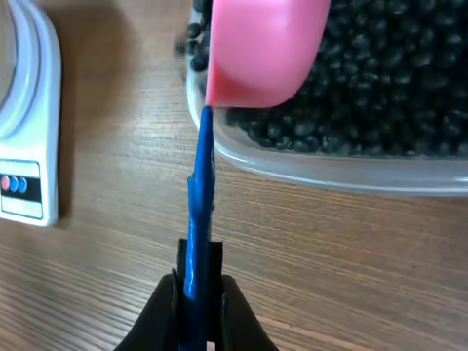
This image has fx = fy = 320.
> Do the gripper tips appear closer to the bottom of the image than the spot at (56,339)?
No
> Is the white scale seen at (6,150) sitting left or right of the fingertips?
Left
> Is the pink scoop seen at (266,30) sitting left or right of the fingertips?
Right
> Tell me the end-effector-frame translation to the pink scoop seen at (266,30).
Right by 0.023 meters, up by 0.071 meters and forward by 0.049 meters
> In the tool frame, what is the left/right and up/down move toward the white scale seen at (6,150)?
Left by 0.190 meters and down by 0.034 meters
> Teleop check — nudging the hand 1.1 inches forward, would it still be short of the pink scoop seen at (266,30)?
Yes
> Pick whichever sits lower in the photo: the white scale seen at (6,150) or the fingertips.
The fingertips
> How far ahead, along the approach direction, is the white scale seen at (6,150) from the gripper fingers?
0.215 meters
